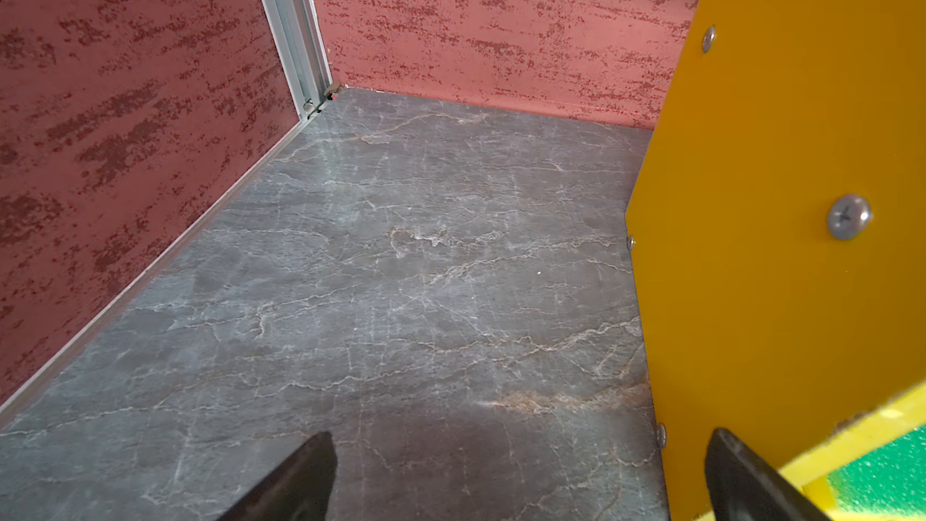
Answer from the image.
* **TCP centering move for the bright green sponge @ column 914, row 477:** 6.5 in to the right, 2.7 in down.
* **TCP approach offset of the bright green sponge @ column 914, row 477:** 1.4 in.
